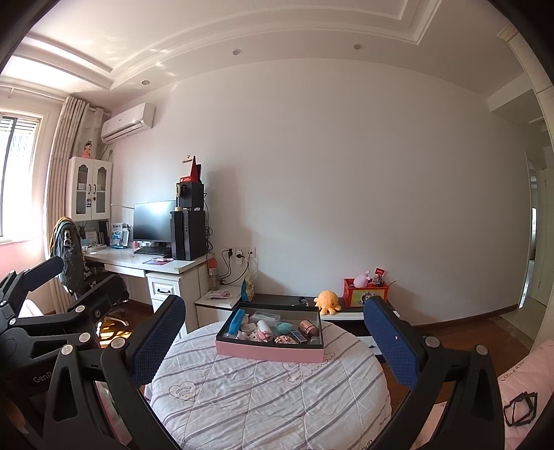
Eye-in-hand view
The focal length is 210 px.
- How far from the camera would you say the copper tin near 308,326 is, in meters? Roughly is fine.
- Approximately 0.58 meters.
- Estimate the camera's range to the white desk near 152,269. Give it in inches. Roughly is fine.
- The white desk near 152,269 sits about 51 inches away.
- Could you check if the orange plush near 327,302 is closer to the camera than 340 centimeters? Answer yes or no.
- Yes.
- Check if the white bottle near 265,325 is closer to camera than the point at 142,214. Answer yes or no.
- Yes.
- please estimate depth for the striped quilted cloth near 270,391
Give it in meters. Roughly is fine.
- About 0.37 meters from the camera.
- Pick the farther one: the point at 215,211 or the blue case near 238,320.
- That's the point at 215,211.
